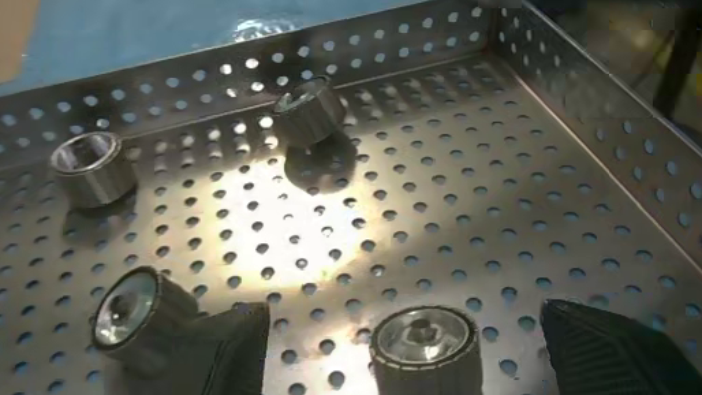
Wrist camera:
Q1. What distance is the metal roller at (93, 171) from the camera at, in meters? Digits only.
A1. 0.26

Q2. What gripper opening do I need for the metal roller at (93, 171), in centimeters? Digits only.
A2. 4

